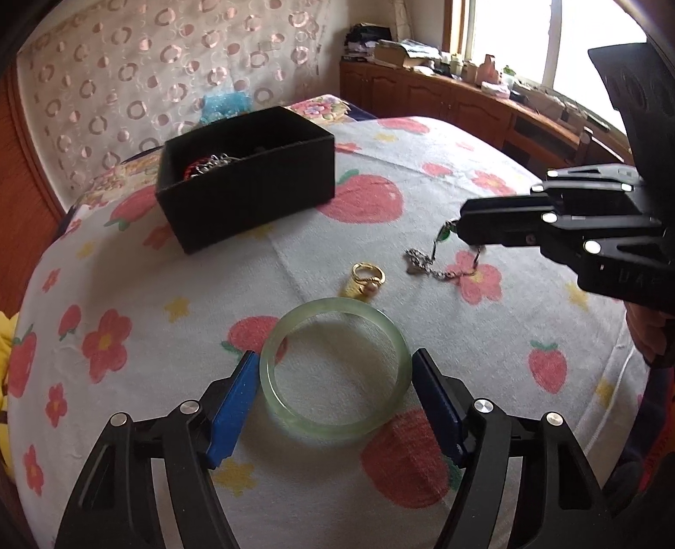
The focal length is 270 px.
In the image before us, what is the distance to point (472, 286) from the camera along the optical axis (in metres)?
0.16

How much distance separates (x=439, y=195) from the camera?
22.4cm

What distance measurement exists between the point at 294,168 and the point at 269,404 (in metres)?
0.15

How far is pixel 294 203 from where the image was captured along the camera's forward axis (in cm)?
19.6

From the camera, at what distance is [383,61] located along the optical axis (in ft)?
4.53

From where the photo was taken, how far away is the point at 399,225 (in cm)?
19.4

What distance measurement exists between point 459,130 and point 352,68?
6.206 feet

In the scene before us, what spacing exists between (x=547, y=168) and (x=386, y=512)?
1361mm

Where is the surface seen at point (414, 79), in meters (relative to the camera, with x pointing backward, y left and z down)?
(-1.256, -0.467, -1.200)

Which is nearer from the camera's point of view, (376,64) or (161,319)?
(161,319)

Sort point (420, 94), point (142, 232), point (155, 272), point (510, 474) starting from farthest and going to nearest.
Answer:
point (420, 94) → point (142, 232) → point (155, 272) → point (510, 474)

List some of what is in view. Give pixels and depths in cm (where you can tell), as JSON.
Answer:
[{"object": "dresser", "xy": [467, 105], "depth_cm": 106.7}, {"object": "gold ring", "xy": [368, 275]}, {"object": "pale green jade bangle", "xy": [335, 370]}]

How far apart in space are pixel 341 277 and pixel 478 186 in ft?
0.63

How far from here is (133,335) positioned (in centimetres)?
13.3

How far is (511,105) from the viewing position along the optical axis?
0.86 metres

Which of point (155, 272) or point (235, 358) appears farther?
point (155, 272)

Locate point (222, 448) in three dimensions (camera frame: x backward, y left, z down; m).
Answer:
(-0.063, 0.035, 0.053)

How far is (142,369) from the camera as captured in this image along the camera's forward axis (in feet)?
0.39
